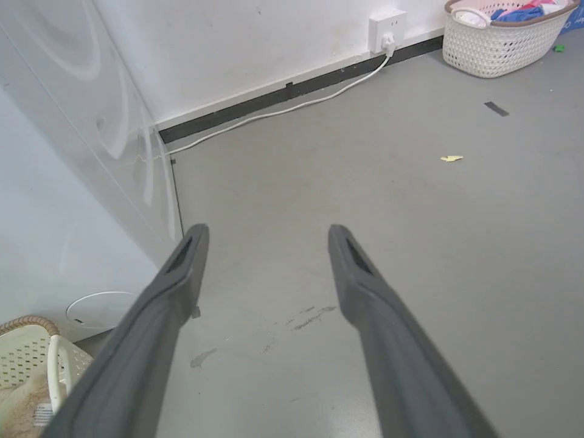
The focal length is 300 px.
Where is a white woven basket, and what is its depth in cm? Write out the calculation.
Position in the image: (499, 51)
Edges: (443, 39), (556, 39)
Span in pixels = 556 - 443 = 113 px
Physical span ≈ 28.6 cm
Depth = focal length × physical span / span in pixels = 300 × 28.6 / 113 = 75.9 cm
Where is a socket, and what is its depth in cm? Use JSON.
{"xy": [386, 27], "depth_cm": 84.0}
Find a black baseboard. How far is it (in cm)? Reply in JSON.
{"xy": [298, 89], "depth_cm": 91.0}
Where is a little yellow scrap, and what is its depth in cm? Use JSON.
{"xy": [451, 159], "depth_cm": 68.0}
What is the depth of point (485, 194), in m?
0.609
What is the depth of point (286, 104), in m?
0.901
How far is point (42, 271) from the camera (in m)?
0.382
